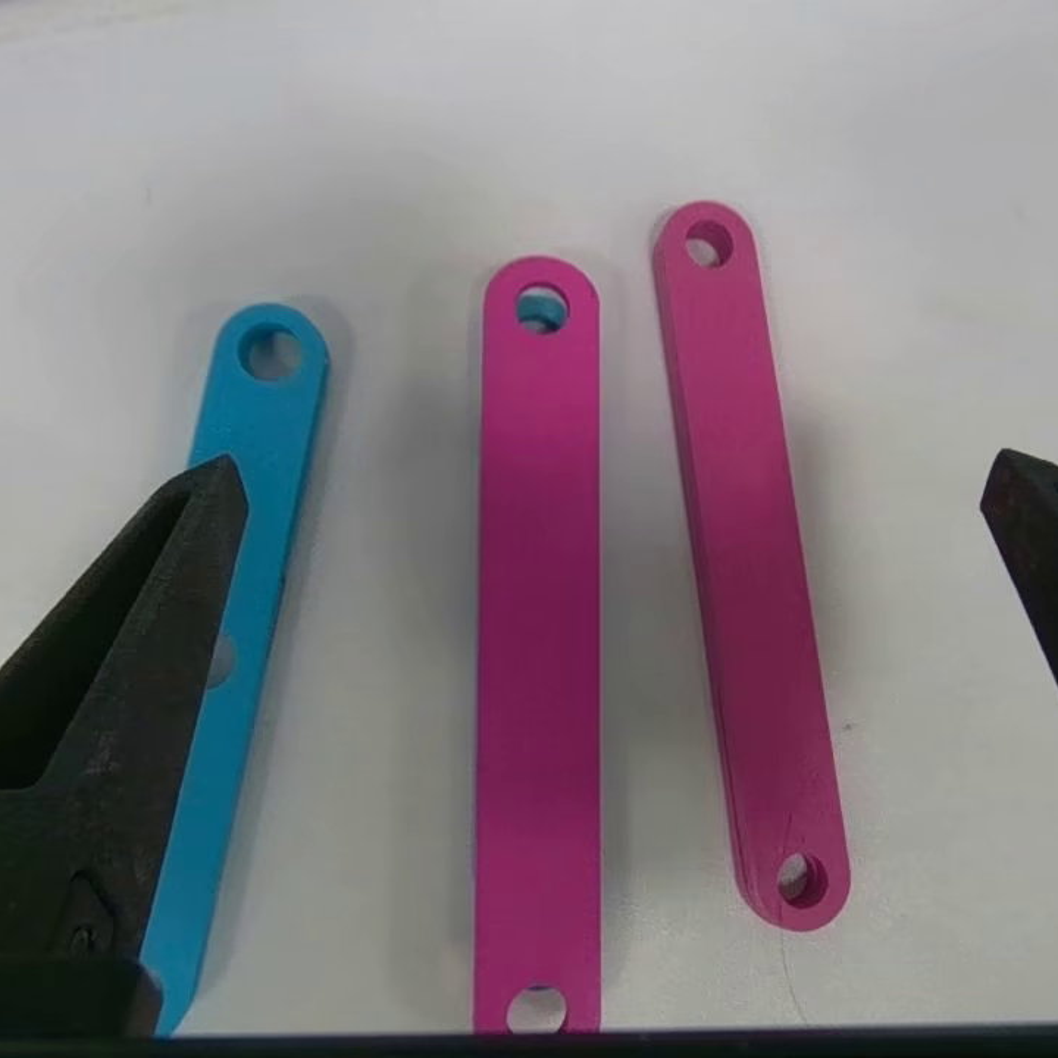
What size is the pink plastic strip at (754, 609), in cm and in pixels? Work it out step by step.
Actual size ≈ 12.9 cm
Edge pixels: (694, 203), (801, 928)
Size in the image = √((801 − 694)² + (928 − 203)²) = 733 px
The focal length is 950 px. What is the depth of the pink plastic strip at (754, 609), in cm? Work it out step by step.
Distance from the camera = focal length × actual size / size in the image = 950 × 12.9 / 733 = 16.7 cm
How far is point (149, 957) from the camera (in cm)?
14.1
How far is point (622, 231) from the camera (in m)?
0.18
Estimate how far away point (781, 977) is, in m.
0.16
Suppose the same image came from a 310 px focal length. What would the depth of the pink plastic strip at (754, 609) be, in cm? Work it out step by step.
Distance from the camera = focal length × actual size / size in the image = 310 × 12.9 / 733 = 5.5 cm
